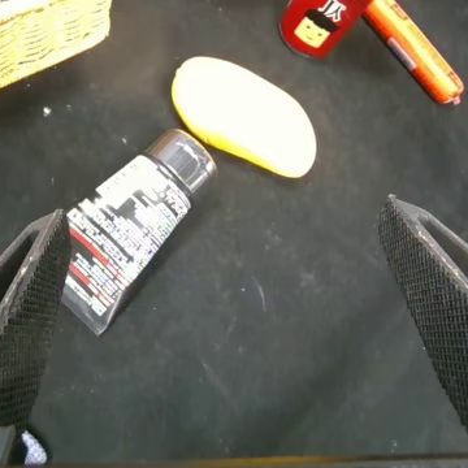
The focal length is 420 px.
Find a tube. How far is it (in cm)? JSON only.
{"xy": [125, 220], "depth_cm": 25.8}
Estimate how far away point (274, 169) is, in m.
0.31
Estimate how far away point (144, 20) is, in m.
0.34
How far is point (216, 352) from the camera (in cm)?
27.7
